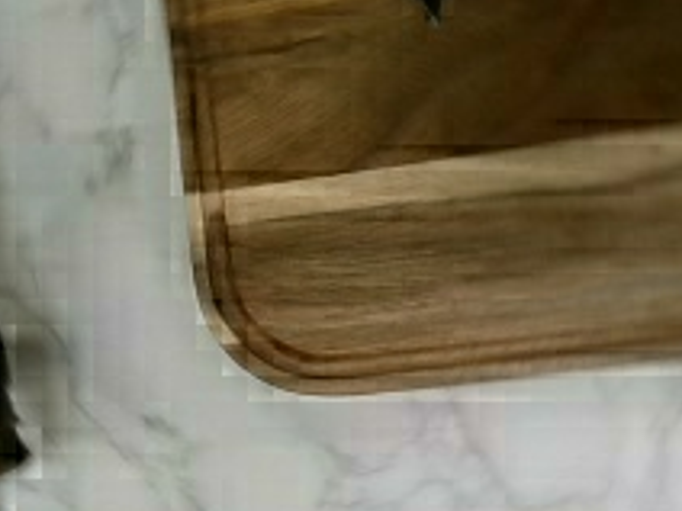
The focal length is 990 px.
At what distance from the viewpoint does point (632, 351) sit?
379mm

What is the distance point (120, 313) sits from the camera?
0.435 metres

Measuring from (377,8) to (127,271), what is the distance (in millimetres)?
153

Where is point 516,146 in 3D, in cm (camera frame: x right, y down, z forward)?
(7.0, -4.4, 39.3)

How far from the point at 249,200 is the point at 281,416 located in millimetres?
89

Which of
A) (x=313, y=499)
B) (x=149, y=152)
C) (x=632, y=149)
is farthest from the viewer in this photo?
(x=149, y=152)

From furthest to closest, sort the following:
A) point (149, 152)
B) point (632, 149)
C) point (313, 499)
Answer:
point (149, 152) > point (313, 499) > point (632, 149)

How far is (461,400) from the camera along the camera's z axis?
1.315ft

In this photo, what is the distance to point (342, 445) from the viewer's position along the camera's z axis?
16.12 inches

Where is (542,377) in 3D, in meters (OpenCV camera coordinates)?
(0.079, 0.048, 0.387)

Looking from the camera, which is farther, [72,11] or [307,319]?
[72,11]

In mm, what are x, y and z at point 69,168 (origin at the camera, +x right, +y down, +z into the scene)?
(-115, -38, 447)

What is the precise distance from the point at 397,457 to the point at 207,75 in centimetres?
17.6

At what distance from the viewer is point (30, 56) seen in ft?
1.497

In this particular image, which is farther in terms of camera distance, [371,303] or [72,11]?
[72,11]

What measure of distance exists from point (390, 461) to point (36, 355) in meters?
0.156

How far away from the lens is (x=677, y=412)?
38.3cm

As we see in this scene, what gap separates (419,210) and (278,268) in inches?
2.43

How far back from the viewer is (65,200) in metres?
0.446

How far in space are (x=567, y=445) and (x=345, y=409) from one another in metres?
0.091

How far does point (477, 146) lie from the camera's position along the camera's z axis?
396 millimetres

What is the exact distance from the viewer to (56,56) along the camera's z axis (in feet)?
1.489

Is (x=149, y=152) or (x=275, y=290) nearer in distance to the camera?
(x=275, y=290)
